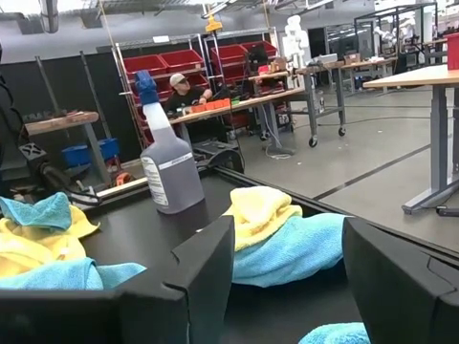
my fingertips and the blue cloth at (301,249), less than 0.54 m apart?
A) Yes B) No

A

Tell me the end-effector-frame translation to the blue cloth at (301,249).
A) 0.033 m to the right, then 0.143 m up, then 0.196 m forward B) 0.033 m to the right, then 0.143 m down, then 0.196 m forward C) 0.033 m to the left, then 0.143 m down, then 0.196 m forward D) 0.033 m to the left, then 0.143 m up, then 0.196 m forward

B

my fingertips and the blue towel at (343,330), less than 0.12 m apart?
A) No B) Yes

A

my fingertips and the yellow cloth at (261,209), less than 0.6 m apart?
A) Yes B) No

A

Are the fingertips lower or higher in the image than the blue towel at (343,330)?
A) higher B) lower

A

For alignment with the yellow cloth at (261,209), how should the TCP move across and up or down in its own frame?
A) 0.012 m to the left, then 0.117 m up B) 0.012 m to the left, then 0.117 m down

B

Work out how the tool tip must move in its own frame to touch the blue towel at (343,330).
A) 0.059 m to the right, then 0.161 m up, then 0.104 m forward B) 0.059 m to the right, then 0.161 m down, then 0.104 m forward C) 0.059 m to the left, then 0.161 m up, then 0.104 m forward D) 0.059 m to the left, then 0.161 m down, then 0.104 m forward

B

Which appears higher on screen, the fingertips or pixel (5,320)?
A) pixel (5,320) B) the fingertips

B

